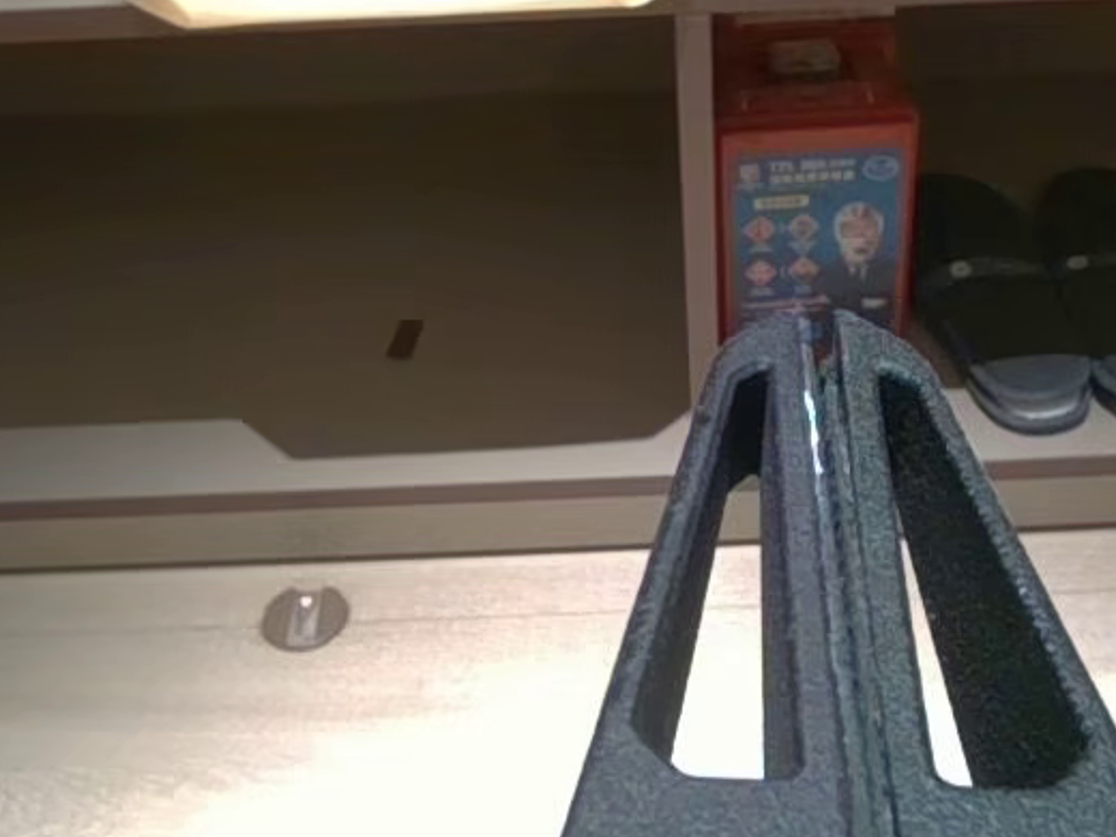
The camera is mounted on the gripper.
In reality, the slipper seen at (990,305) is 95 millimetres wide.
